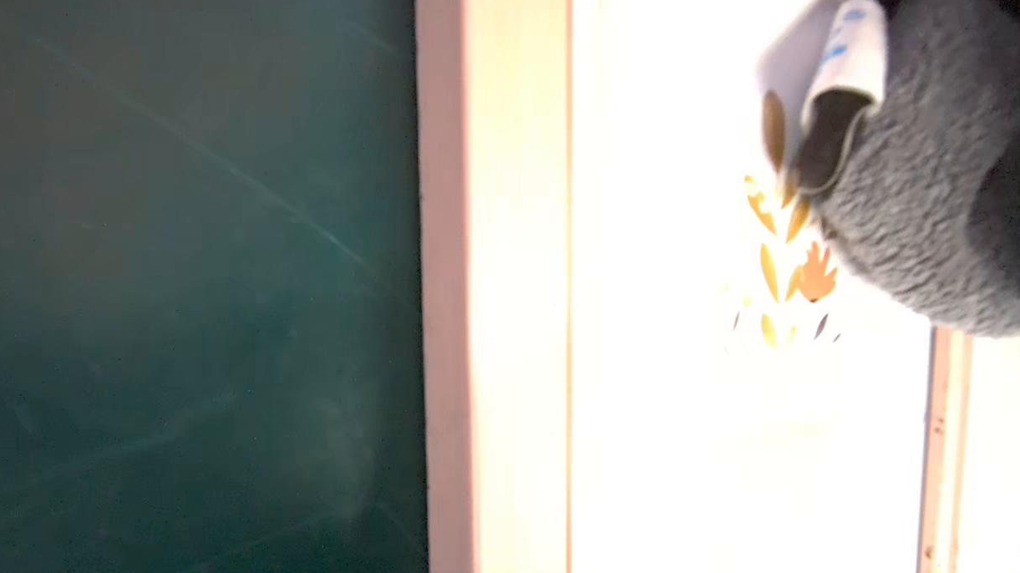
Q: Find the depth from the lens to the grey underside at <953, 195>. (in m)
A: Depth: 0.099 metres.
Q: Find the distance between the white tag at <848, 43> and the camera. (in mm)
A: Depth: 104 millimetres.
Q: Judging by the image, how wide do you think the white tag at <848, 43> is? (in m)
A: The white tag at <848, 43>: about 0.011 metres.
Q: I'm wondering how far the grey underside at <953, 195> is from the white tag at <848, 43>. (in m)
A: It comes to 0.032 metres.
